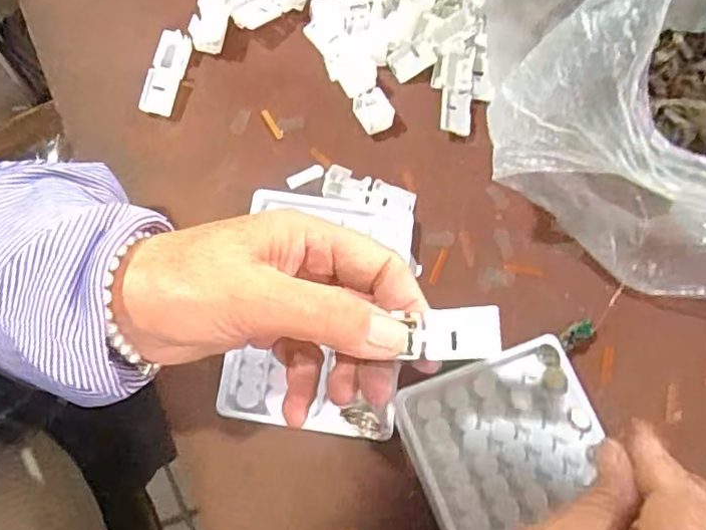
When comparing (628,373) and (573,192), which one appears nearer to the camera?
(573,192)

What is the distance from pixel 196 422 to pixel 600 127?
0.24m

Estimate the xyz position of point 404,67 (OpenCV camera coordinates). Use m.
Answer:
(0.031, -0.126, 0.384)

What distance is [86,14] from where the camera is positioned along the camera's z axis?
0.37 metres

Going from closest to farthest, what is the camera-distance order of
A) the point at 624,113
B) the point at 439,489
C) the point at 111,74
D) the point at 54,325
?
the point at 54,325, the point at 624,113, the point at 439,489, the point at 111,74

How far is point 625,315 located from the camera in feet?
1.19

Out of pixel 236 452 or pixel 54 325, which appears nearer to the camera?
pixel 54 325

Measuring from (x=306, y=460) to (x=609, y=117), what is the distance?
220mm

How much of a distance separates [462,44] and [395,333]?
23.0 cm

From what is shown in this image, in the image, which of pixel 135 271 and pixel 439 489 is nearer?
pixel 135 271

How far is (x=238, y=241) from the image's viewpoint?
0.770 feet

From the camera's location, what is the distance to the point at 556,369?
32.7 cm

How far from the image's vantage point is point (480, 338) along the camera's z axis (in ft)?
0.77

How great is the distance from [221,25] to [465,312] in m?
0.25

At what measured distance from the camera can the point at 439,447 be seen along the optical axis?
308 millimetres

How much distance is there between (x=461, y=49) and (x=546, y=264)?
144 mm

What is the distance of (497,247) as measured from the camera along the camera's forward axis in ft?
1.21

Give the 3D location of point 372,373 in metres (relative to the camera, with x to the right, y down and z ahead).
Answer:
(0.007, 0.044, 0.240)

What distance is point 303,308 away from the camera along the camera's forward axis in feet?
0.72

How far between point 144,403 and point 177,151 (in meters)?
0.15

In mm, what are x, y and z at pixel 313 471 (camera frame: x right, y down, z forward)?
(-22, 111, 317)

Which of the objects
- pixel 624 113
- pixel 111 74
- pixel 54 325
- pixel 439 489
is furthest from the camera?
pixel 111 74

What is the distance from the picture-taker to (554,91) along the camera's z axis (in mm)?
277
